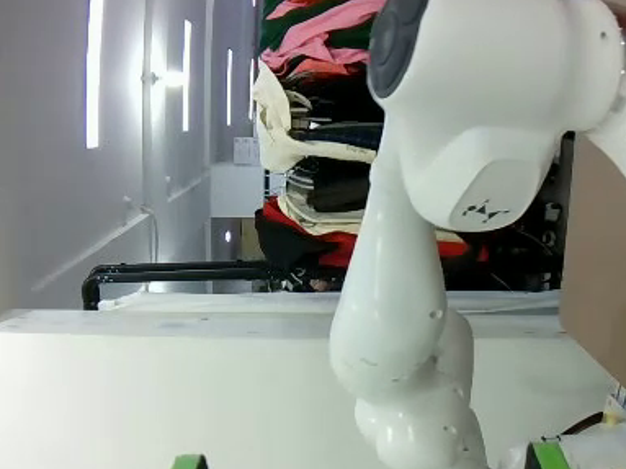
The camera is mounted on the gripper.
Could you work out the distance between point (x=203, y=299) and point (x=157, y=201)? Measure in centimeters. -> 223.9 centimeters
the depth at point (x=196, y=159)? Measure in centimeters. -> 552.0 centimeters
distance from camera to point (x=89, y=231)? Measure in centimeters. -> 314.0 centimeters
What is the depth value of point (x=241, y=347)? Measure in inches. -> 74.3 inches
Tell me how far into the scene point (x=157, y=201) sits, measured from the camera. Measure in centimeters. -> 441.2 centimeters
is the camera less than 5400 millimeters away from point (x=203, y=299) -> Yes
